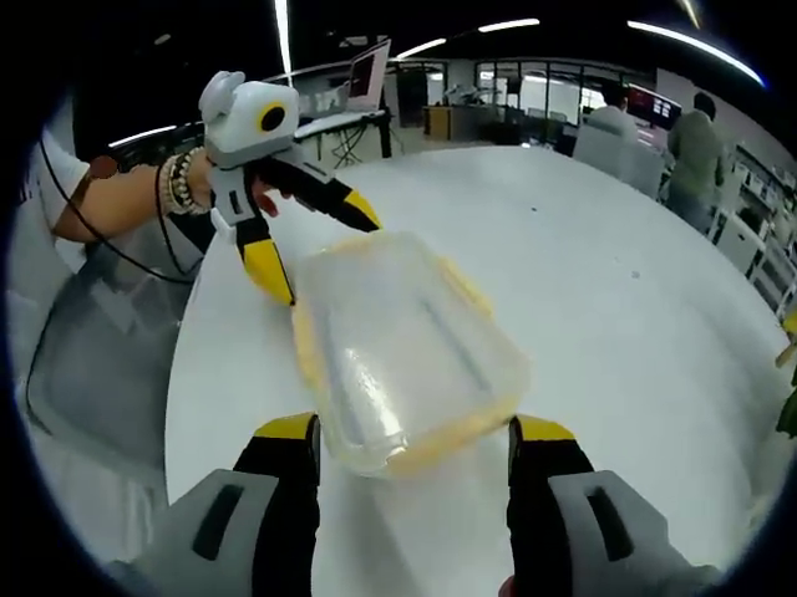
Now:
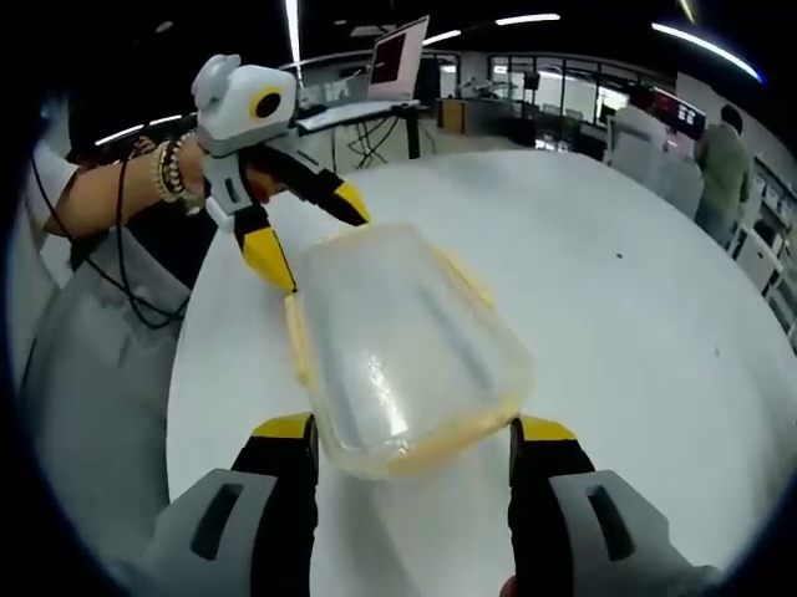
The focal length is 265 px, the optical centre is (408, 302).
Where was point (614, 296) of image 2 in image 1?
[517, 232]
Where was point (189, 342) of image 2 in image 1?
[204, 279]
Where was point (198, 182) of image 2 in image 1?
moved
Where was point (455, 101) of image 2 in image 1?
[441, 108]
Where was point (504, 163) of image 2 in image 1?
[458, 157]
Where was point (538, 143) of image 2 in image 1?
[522, 146]
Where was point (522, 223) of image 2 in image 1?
[452, 193]
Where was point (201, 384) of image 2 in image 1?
[211, 298]
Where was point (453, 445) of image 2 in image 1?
moved
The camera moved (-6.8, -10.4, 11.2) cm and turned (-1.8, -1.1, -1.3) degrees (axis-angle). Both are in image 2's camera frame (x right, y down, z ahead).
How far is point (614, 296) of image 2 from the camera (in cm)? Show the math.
In image 1: (517, 232)
Lens distortion: too large to triangulate
Estimated depth ≈ 23.7 cm
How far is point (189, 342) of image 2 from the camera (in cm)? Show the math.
In image 1: (204, 279)
Lens distortion: too large to triangulate
Estimated depth ≈ 23.1 cm
